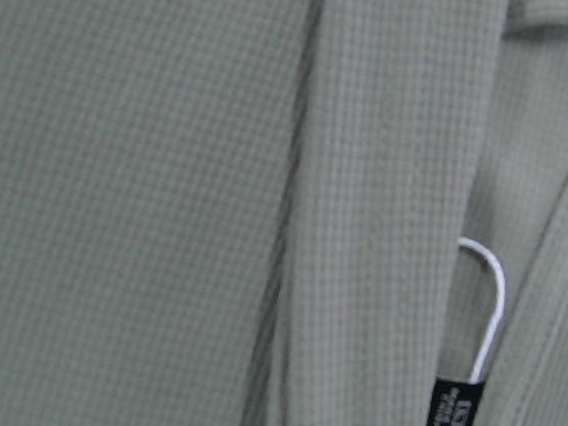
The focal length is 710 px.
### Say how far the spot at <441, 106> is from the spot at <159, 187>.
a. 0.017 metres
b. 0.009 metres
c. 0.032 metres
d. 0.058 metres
d. 0.058 metres

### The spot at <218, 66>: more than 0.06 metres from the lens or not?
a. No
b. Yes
b. Yes

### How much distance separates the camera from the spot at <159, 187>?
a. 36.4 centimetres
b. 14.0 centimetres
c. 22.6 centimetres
b. 14.0 centimetres

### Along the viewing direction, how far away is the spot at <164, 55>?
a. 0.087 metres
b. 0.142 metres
b. 0.142 metres

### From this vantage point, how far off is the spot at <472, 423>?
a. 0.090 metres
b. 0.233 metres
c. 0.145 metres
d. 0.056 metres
c. 0.145 metres

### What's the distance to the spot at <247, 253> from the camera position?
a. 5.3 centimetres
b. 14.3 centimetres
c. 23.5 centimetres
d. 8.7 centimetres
b. 14.3 centimetres

